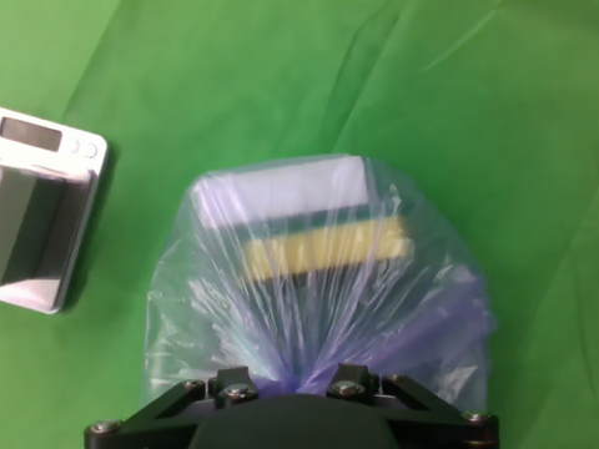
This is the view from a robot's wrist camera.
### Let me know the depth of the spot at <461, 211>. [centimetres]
about 40.0 centimeters

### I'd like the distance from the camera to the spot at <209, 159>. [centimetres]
about 39.9 centimeters

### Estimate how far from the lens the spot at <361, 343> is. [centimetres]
about 30.2 centimeters

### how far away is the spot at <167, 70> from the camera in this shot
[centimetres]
about 39.8 centimeters

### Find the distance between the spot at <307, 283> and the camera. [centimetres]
about 30.4 centimeters

